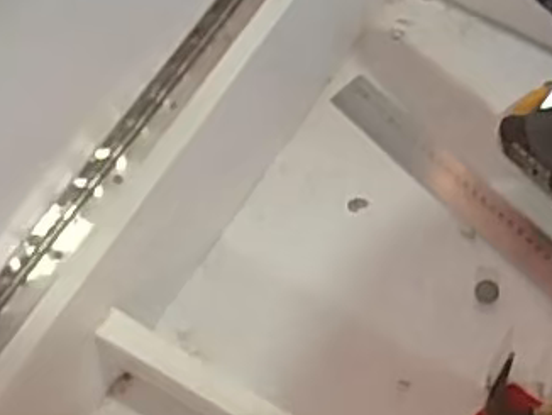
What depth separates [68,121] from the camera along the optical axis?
60.8 cm

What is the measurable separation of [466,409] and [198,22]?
0.342 metres

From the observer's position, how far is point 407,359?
2.460 feet

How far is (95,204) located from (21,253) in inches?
2.24

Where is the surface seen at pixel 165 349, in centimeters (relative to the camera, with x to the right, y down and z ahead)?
(-7.4, 9.5, 67.0)

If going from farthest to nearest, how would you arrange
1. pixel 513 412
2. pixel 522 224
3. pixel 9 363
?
1. pixel 522 224
2. pixel 513 412
3. pixel 9 363

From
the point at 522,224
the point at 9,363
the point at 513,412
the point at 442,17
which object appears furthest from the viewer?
the point at 442,17

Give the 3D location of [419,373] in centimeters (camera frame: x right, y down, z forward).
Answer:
(10.9, 12.6, 74.5)

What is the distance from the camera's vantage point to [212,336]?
76.3cm

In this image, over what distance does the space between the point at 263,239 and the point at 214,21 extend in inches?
7.26

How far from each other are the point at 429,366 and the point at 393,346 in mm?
31

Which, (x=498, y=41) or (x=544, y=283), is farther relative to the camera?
(x=498, y=41)

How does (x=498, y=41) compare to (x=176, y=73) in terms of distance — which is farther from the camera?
(x=498, y=41)

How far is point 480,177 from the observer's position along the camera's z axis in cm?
80.3

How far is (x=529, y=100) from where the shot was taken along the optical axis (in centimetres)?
79.3

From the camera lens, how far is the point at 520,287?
2.491 feet

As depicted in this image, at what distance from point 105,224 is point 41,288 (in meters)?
0.058

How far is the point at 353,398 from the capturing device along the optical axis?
0.741 meters

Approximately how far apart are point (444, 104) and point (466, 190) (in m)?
0.080

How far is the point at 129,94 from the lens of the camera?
2.145 feet

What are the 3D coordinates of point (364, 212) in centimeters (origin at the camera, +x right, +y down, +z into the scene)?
(7.2, 0.4, 80.3)

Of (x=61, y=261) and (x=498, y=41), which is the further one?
(x=498, y=41)

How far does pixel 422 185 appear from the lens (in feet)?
2.647
